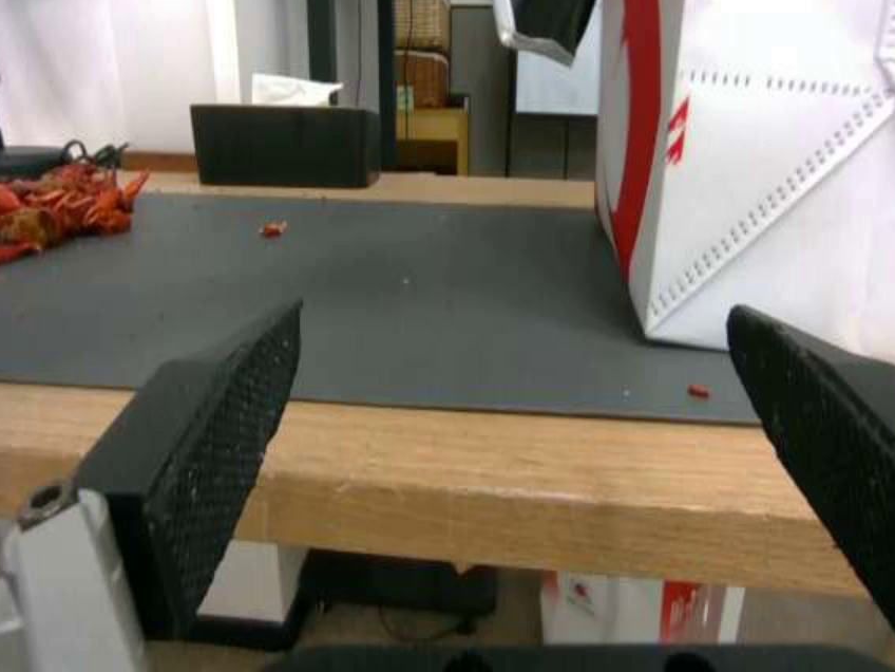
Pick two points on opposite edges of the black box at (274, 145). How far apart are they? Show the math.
True size ≈ 24.3 cm
Edges: (194, 143), (378, 148)
Apparent size = √((378 − 194)² + (148 − 143)²) = 184 px
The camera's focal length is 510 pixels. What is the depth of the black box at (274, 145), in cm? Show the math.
Distance = focal length × true size ÷ apparent size = 510 × 24.3 ÷ 184 = 67.4 cm
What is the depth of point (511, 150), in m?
2.755
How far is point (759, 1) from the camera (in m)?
0.242
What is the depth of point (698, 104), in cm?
25.2
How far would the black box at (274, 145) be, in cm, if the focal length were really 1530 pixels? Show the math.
Distance = focal length × true size ÷ apparent size = 1530 × 24.3 ÷ 184 = 202.1 cm
